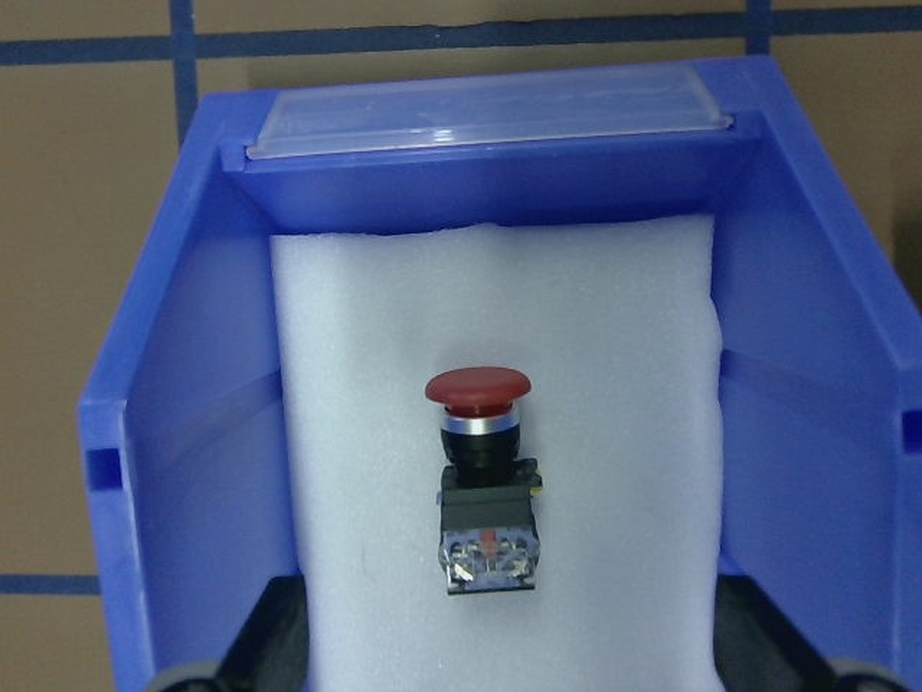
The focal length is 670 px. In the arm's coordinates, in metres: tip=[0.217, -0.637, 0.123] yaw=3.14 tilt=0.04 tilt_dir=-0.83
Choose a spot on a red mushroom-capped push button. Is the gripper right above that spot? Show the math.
Red mushroom-capped push button: pixel (483, 483)
Where the gripper would land: (507, 491)
Error right in the image ~ -0.008 m
Error up in the image ~ 0.002 m
Image right, in the arm's axes = (cos(yaw), sin(yaw)) = (cos(3.14), sin(3.14)) = (-1.000, 0.002)
Image up, in the arm's axes = (-sin(yaw), cos(yaw)) = (-0.002, -1.000)
Move = error right * image right + error up * image up = -0.008 * (-1.000, 0.002) + 0.002 * (-0.002, -1.000) = (0.008, -0.002) m
Goal = tip + move = (0.217, -0.637) + (0.008, -0.002) = (0.225, -0.639) m
Distance to move = sqrt(0.008**2 + (-0.002)**2) = 0.008 m
Lined up (within 0.02 m)? 0.008 < 0.02, so yes
